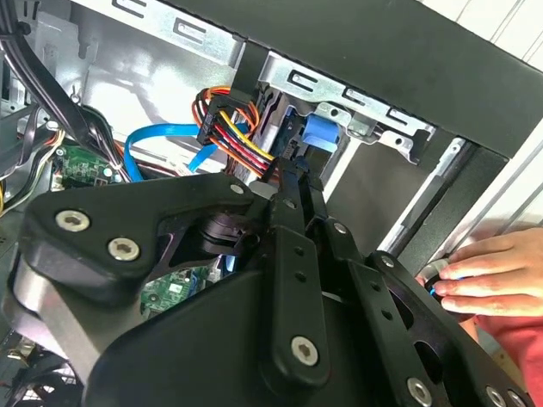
(1) Camera distance of the spot at x=374, y=132? Roughly is fine.
Solution: The distance from the camera to the spot at x=374, y=132 is 17 cm.
(2) Which is more close to camera, the spot at x=70, y=200 or the spot at x=105, y=139?
Solution: Between the spot at x=70, y=200 and the spot at x=105, y=139, the one more in the foreground is the spot at x=70, y=200.
(3) Of the two, the spot at x=426, y=127 and the spot at x=435, y=269, which is closest to the camera?
Solution: Of the spot at x=426, y=127 and the spot at x=435, y=269, the camera is closer to the spot at x=426, y=127.
(4) Along the viewing direction, how far away is the spot at x=443, y=61? Roughly is fine.
Solution: The camera is separated from the spot at x=443, y=61 by 14 cm.
